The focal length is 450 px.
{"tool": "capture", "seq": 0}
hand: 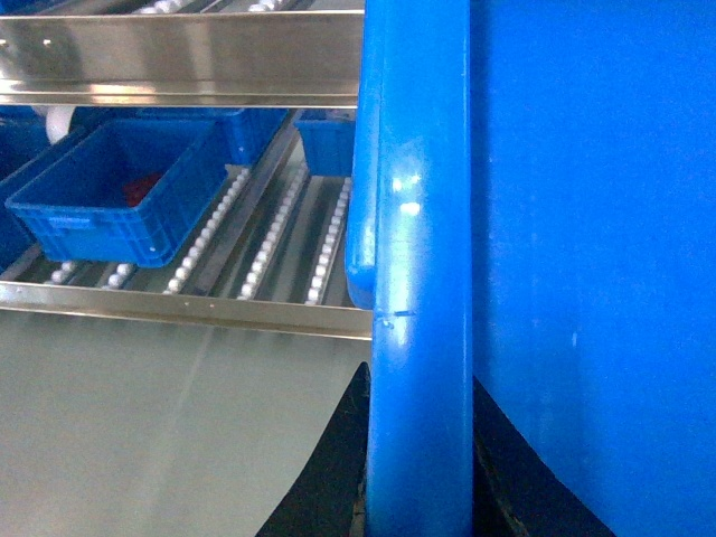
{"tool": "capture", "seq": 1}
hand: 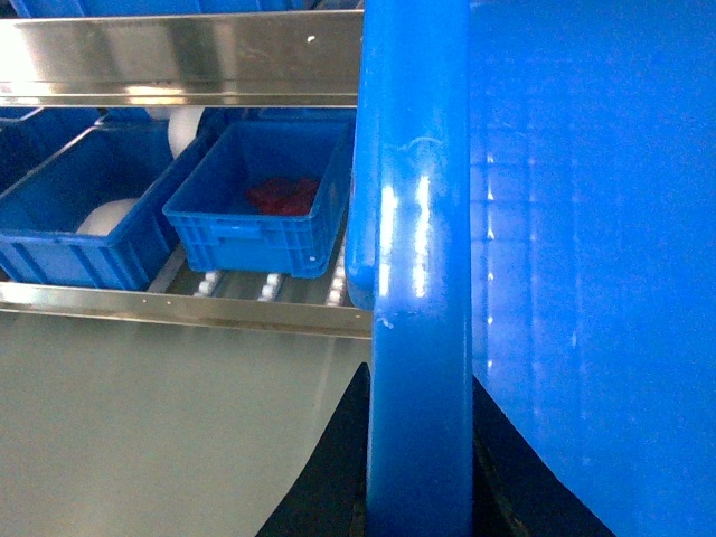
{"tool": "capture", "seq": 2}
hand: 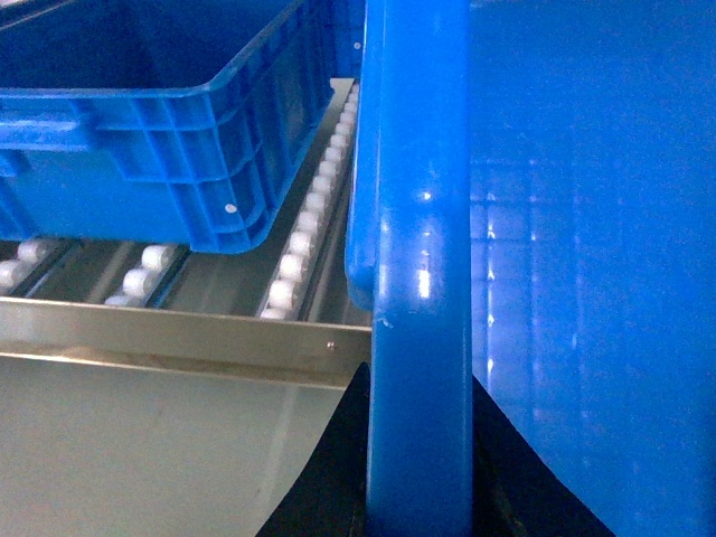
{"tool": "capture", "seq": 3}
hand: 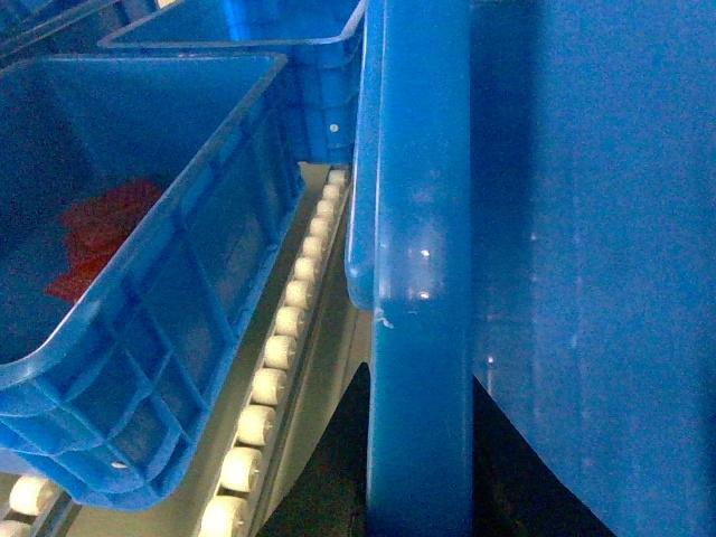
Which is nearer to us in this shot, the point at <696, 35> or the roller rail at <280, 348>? The point at <696, 35>.
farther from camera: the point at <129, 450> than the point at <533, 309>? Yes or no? Yes.
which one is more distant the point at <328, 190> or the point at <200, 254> The point at <328, 190>.
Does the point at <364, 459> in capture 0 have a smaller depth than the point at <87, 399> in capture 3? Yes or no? Yes.
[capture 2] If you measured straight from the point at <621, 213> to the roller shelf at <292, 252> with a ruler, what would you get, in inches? ~12.8 inches.
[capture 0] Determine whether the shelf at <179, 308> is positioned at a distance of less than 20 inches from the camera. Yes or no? No.
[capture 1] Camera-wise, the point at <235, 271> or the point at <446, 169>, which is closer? The point at <446, 169>.
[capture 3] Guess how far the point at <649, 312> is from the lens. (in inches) ~8.3 inches.
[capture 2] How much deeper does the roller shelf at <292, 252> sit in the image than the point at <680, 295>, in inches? ~10.2 inches.
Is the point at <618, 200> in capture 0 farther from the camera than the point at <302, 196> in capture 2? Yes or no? No.
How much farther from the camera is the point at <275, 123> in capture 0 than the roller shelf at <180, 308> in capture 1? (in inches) 13.6 inches.
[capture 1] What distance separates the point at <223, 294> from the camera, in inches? ~39.4 inches.
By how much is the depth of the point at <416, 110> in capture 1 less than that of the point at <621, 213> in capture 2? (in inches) 5.9 inches.
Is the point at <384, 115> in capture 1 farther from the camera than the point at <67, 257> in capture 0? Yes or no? No.
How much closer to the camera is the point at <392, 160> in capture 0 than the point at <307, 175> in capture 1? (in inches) 44.1 inches.
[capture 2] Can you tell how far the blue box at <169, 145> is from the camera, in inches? ~14.4 inches.
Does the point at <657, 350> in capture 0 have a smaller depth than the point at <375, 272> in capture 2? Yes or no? No.
